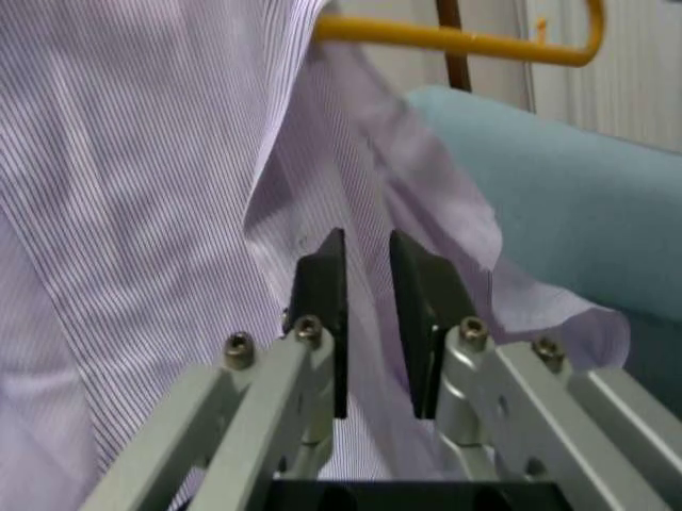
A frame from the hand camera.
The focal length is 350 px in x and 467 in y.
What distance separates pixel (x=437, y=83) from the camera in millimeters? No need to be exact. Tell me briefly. Pixel (x=437, y=83) sits 918 millimetres from the camera.
